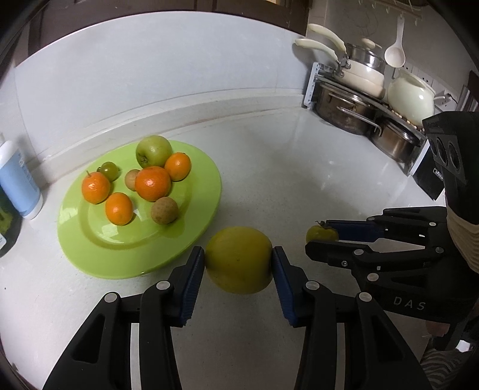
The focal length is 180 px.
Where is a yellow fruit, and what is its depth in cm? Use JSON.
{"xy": [238, 259], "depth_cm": 10.5}
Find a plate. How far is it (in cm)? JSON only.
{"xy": [197, 216], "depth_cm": 17.9}
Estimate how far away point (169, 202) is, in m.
0.17
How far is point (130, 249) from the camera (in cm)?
15.3
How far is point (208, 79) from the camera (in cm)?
31.6
